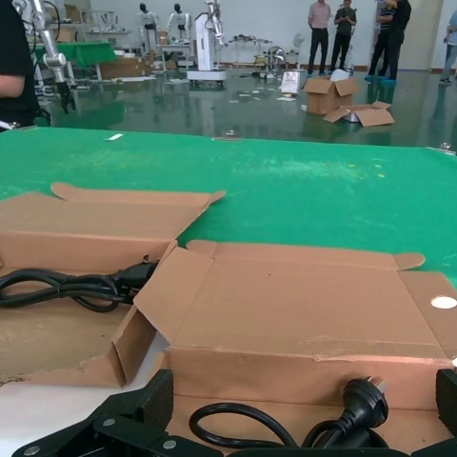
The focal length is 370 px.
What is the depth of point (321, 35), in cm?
581.4
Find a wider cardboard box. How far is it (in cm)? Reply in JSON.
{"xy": [328, 95], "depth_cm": 388.4}
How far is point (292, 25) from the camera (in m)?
6.250
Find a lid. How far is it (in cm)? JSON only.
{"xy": [78, 211], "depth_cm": 56.8}
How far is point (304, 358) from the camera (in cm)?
30.4
